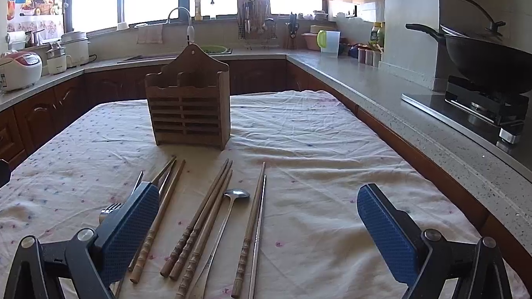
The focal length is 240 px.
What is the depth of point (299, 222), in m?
0.25
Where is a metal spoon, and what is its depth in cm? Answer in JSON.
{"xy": [221, 233], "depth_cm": 23.8}
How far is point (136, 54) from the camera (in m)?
1.87
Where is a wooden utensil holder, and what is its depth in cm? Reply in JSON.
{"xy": [189, 101], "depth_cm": 40.6}
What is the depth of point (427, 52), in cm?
64.6
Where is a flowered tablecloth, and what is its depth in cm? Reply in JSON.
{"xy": [330, 159], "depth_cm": 37.9}
